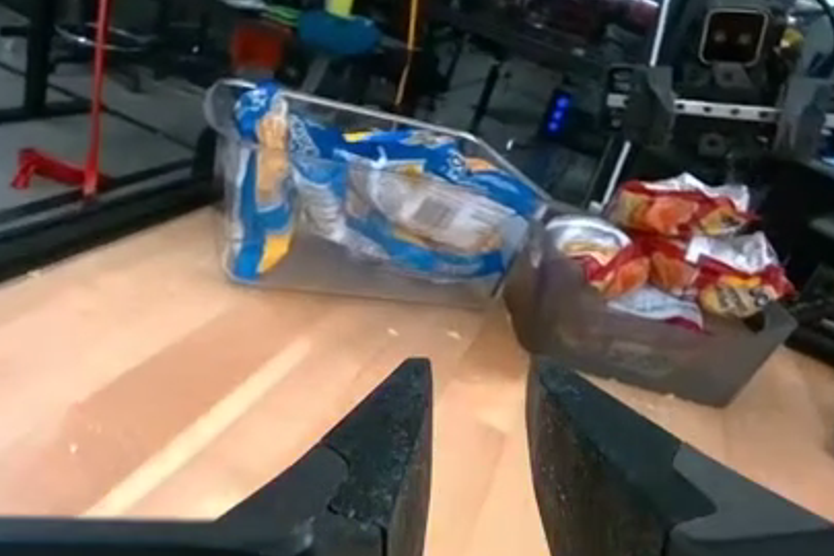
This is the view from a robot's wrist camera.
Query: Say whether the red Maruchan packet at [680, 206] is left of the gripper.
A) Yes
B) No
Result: B
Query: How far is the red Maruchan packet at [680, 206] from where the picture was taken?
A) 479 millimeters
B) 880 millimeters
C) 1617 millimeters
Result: A
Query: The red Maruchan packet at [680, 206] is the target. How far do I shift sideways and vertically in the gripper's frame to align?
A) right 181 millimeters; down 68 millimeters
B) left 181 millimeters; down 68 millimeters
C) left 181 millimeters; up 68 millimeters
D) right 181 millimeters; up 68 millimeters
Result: A
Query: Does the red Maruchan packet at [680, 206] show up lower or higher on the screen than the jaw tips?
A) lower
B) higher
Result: B
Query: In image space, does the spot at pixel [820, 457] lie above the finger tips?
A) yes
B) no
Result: B
